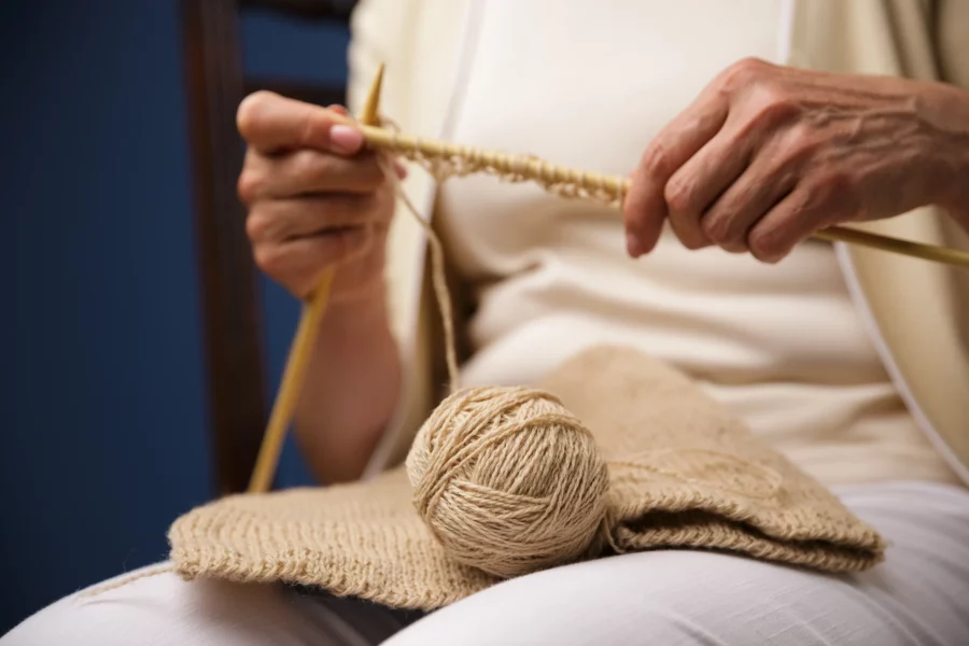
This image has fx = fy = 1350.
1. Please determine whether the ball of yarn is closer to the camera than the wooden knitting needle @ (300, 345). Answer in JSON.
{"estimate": true}
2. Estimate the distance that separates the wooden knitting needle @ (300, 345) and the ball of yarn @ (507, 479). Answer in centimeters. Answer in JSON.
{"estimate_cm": 21.9}
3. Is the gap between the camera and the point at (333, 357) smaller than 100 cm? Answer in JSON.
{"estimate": true}
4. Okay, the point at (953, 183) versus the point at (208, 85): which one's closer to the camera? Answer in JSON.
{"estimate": "point at (953, 183)"}
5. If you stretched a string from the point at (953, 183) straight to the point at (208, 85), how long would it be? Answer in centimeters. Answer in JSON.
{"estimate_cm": 50.2}
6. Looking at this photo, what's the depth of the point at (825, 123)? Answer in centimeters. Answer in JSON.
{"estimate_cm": 54.6}
